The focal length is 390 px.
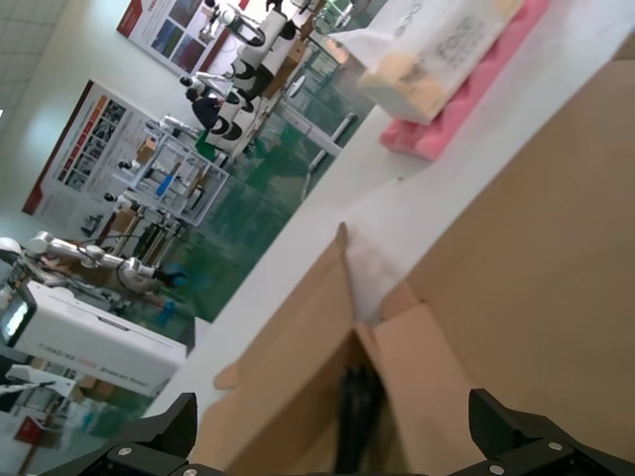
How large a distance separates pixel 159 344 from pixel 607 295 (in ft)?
7.738

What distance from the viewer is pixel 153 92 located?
5.867m

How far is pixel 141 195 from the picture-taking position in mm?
5863

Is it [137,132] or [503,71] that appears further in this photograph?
[137,132]

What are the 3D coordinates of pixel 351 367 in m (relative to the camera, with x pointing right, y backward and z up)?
(0.027, -0.323, -0.106)

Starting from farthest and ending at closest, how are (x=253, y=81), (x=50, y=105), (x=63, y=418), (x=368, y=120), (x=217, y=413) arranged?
(x=50, y=105)
(x=63, y=418)
(x=253, y=81)
(x=368, y=120)
(x=217, y=413)

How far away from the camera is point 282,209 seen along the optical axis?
349.3 cm

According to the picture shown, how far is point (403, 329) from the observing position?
0.951 ft

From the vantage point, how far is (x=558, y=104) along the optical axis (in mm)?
325

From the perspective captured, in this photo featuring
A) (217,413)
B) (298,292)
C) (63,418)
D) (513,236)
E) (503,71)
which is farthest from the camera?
(63,418)

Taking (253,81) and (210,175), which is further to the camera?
(210,175)

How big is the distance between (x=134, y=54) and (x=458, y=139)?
261.10 inches

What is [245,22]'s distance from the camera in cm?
570.7

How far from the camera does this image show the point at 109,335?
2025mm

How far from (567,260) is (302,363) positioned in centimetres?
23.0

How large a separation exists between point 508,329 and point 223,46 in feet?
21.303

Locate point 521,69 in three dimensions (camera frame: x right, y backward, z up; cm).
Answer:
(20.6, -39.2, 17.3)

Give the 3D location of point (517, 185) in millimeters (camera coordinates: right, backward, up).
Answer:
(155, -302, 42)

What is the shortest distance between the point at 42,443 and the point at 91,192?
11.785 ft

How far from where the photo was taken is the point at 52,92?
5.798 m

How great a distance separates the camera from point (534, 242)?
0.821 ft
